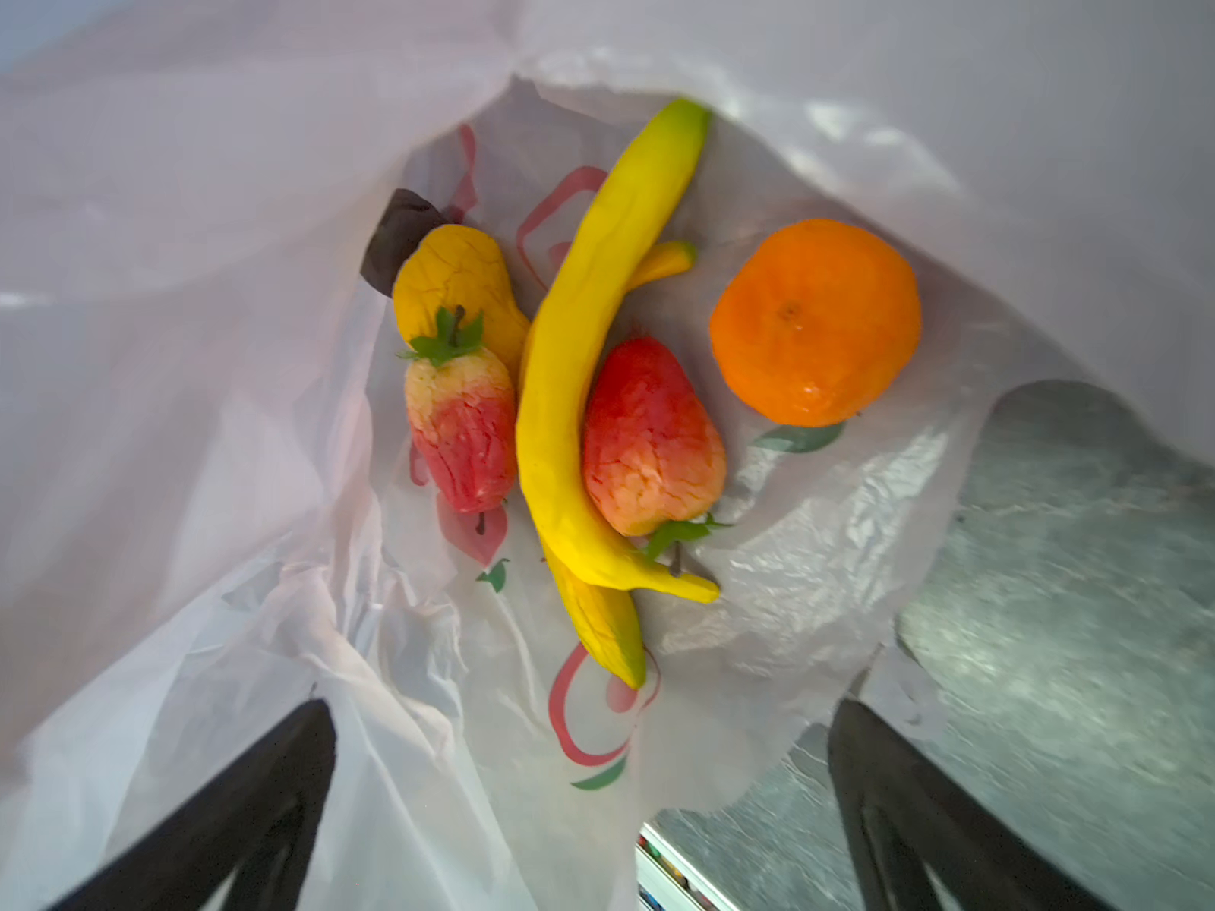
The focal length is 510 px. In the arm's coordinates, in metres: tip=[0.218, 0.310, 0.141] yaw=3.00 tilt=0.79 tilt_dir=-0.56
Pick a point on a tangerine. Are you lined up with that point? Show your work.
Tangerine: pixel (817, 320)
Where the gripper would land if lowered vertically: (815, 546)
Error right in the image ≈ 0.006 m
Error up in the image ≈ 0.074 m
Image right, in the arm's axes = (cos(yaw), sin(yaw)) = (cos(3.00), sin(3.00)) = (-0.990, 0.141)
Image up, in the arm's axes = (-sin(yaw), cos(yaw)) = (-0.141, -0.990)
Move = error right * image right + error up * image up = 0.006 * (-0.990, 0.141) + 0.074 * (-0.141, -0.990) = (-0.016, -0.072) m
Goal = tip + move = (0.218, 0.310) + (-0.016, -0.072) = (0.202, 0.238) m
Distance to move = sqrt((-0.016)^2 + (-0.072)^2) = 0.074 m
Lined up (within 0.02 m)? 0.074 >= 0.02, so no
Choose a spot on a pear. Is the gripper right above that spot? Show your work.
Pear: pixel (457, 268)
Where the gripper would land if lowered vertically: (815, 546)
Error right in the image ≈ -0.153 m
Error up in the image ≈ 0.100 m
Image right, in the arm's axes = (cos(yaw), sin(yaw)) = (cos(3.00), sin(3.00)) = (-0.990, 0.141)
Image up, in the arm's axes = (-sin(yaw), cos(yaw)) = (-0.141, -0.990)
Move = error right * image right + error up * image up = -0.153 * (-0.990, 0.141) + 0.100 * (-0.141, -0.990) = (0.137, -0.121) m
Goal = tip + move = (0.218, 0.310) + (0.137, -0.121) = (0.355, 0.189) m
Distance to move = sqrt(0.137^2 + (-0.121)^2) = 0.183 m
Lined up (within 0.02 m)? 0.183 >= 0.02, so no
